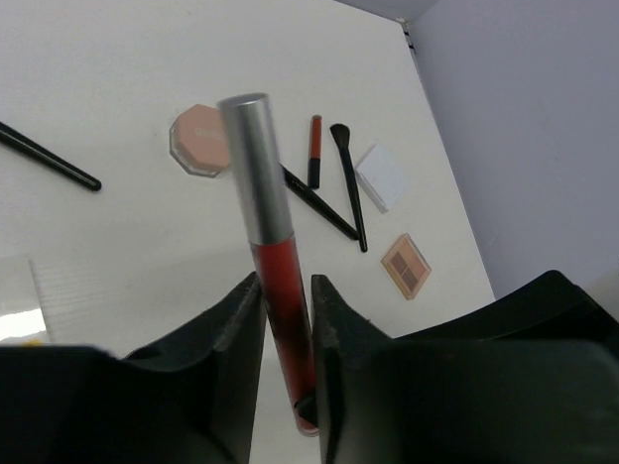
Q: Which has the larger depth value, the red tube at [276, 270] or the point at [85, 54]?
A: The point at [85, 54]
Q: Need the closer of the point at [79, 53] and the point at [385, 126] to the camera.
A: The point at [79, 53]
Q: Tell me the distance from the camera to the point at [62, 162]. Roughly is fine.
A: ~300mm
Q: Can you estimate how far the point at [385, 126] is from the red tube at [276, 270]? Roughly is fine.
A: ~533mm
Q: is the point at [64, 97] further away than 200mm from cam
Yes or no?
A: Yes
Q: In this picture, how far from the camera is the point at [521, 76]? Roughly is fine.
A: ~640mm
